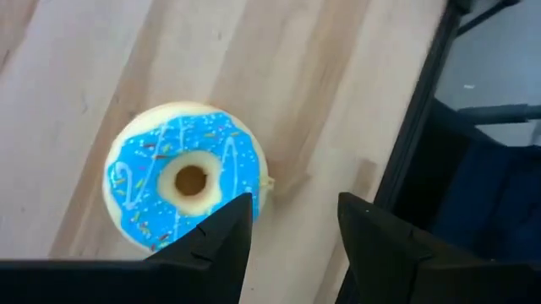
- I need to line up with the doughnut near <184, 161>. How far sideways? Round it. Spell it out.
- left five centimetres
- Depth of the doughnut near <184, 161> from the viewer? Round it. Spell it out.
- thirteen centimetres
